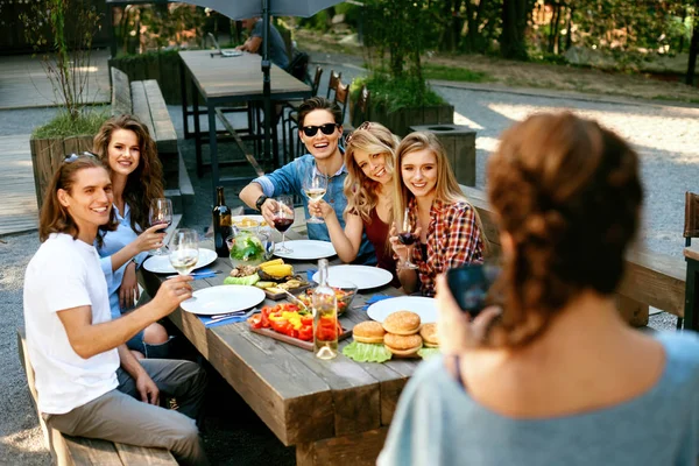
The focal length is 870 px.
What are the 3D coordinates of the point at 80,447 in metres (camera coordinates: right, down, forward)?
(-0.94, 0.75, 3.04)

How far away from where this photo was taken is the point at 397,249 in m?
3.65

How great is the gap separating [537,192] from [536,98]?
12.3 metres

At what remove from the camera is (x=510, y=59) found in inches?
712

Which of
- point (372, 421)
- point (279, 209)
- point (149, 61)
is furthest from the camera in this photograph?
point (149, 61)

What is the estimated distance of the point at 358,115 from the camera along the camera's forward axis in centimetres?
1030

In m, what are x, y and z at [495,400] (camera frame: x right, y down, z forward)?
(0.22, 0.26, 1.34)

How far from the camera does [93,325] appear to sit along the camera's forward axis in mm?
2957

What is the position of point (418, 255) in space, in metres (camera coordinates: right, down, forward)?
(0.30, 0.10, 3.83)

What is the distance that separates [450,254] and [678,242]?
12.6ft

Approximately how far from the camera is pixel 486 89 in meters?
14.1

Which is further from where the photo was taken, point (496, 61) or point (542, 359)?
point (496, 61)

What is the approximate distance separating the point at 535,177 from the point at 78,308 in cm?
204

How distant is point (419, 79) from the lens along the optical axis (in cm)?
992

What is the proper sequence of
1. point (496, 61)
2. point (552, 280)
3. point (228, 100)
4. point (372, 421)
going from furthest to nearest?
point (496, 61) → point (228, 100) → point (372, 421) → point (552, 280)

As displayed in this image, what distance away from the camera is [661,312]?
547 centimetres

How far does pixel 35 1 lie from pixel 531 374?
16.3 metres

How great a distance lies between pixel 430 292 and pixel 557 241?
2.43 metres

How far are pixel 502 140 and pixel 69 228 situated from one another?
7.09 feet

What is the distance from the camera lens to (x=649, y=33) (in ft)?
52.5

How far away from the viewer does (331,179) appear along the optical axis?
4.71 m

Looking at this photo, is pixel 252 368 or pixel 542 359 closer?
pixel 542 359

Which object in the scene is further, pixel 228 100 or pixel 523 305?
pixel 228 100
